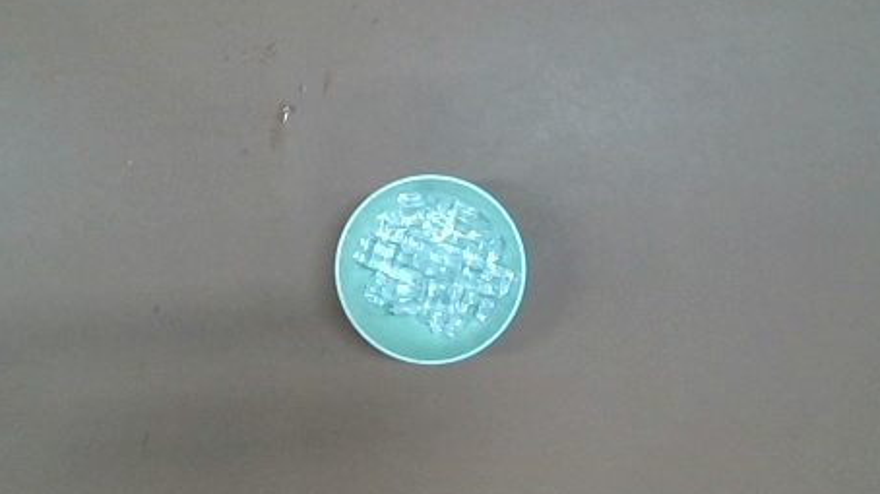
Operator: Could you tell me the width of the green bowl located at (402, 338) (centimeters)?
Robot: 13.7 centimeters.
